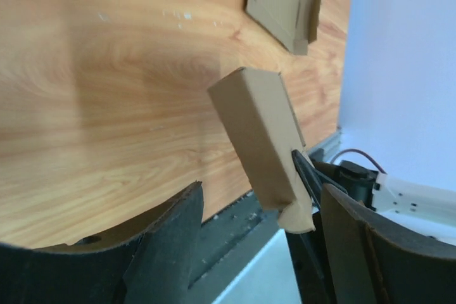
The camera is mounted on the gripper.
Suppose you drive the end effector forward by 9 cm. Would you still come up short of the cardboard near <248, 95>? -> No.
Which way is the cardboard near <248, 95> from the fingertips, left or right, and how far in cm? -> 0.8 cm left.
